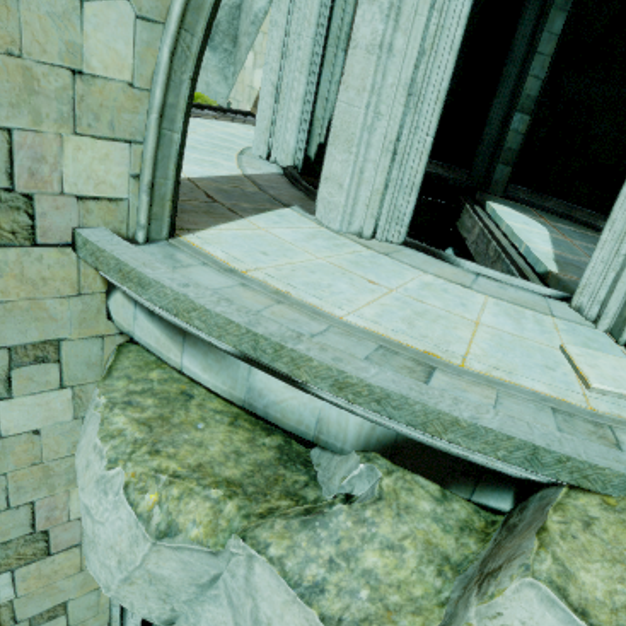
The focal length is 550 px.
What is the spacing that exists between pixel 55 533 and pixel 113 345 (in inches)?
83.8

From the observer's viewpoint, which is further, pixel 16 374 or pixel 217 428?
pixel 16 374

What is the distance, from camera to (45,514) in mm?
5521

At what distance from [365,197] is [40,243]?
135 inches

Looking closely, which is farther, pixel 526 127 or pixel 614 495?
pixel 526 127

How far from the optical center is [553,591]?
7.59 ft

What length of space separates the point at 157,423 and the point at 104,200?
183cm

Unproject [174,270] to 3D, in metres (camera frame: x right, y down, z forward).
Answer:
(-0.97, -0.28, 4.24)

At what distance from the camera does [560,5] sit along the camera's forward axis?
40.2ft

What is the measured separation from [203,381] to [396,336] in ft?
5.03

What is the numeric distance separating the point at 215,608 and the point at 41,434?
2597 millimetres

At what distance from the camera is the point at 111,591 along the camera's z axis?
3.70m

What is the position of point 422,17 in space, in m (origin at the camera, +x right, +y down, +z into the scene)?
(1.14, -2.90, 5.79)

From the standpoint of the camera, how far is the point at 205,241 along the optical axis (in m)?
5.28

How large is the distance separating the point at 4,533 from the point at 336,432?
3.59 metres

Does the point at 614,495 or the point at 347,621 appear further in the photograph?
the point at 614,495

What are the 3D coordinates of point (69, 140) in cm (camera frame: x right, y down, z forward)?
(-167, -117, 435)

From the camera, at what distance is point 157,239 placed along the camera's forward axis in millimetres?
5019

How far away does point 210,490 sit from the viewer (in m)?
3.44

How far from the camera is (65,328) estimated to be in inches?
193

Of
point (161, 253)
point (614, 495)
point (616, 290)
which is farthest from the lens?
point (616, 290)

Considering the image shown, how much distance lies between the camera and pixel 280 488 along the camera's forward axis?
3.68 m

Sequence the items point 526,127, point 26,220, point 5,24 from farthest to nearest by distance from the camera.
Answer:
1. point 526,127
2. point 26,220
3. point 5,24
